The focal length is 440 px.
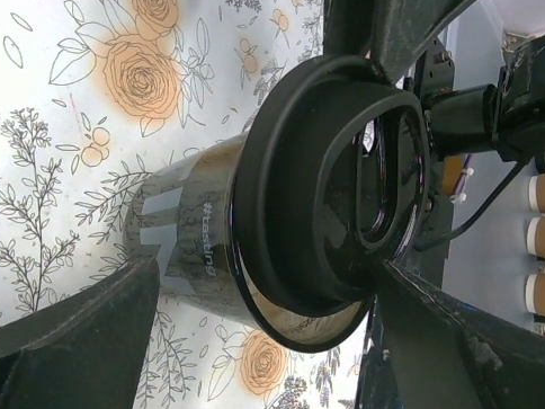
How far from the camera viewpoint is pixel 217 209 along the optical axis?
0.138m

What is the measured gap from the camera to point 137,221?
0.631 feet

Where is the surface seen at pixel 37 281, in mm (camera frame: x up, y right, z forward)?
(-31, -94, 175)

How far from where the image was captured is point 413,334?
112mm

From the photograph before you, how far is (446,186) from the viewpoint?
0.484 meters

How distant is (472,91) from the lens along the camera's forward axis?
404 millimetres

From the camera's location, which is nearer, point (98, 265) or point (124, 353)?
point (124, 353)

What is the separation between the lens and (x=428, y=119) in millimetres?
427

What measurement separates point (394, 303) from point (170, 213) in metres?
0.087

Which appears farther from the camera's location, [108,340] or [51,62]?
[51,62]

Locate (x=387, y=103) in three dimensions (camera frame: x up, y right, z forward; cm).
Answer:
(2.9, 3.3, 12.8)

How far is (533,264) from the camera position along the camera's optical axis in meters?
0.728

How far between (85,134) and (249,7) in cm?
13.9

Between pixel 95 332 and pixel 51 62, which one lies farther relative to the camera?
pixel 51 62

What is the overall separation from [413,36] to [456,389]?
107 millimetres

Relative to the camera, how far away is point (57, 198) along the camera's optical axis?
0.602 ft

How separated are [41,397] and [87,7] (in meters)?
0.178
